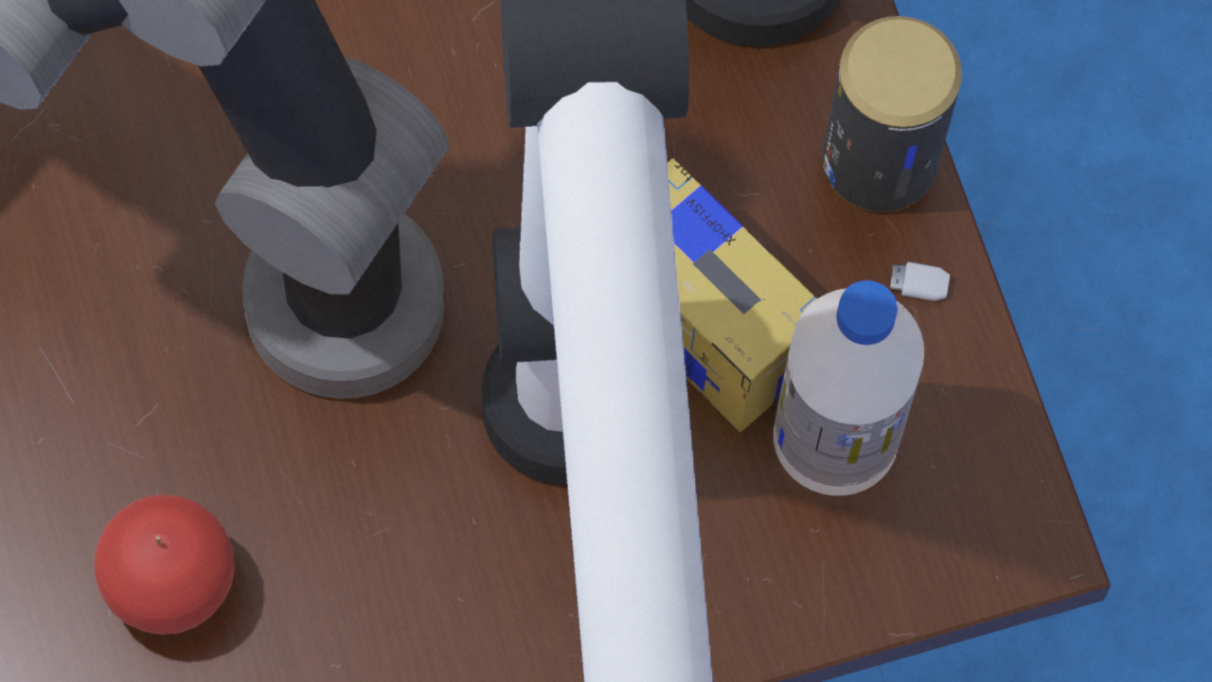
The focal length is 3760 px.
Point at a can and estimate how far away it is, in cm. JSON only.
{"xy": [890, 113], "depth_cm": 201.2}
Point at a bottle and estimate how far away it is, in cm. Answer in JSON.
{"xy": [847, 389], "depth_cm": 193.2}
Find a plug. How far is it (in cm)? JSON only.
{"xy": [919, 281], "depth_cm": 210.1}
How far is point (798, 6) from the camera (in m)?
2.132
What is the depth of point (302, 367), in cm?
204.3
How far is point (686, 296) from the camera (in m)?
2.016
